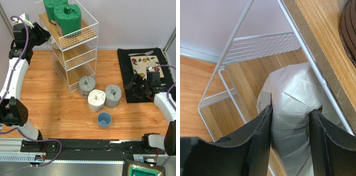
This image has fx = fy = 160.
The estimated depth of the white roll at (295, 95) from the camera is 12.5 centimetres.
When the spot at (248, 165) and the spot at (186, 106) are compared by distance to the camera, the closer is the spot at (248, 165).
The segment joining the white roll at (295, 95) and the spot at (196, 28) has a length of 40.5 centimetres.
